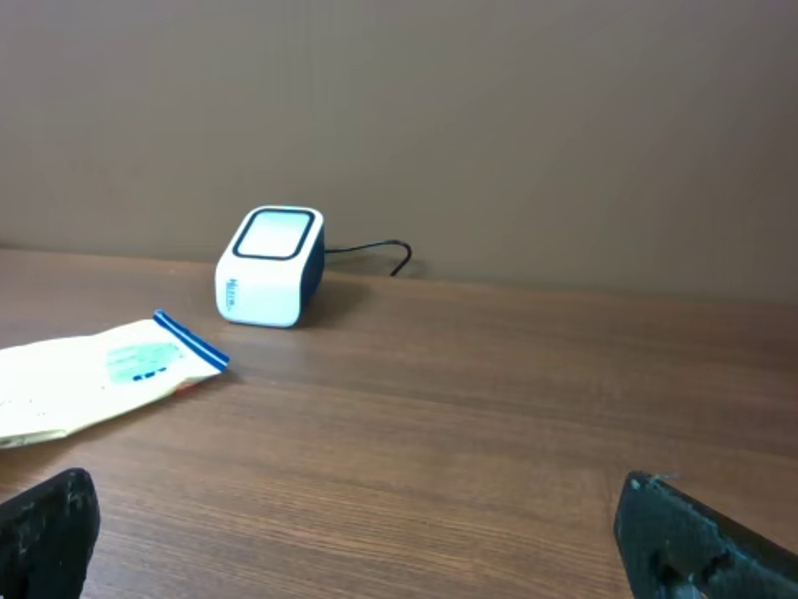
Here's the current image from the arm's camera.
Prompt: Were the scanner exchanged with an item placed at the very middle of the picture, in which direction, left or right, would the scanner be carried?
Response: Right

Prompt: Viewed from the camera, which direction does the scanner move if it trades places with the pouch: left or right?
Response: Left

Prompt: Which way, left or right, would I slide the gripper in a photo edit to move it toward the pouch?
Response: Left

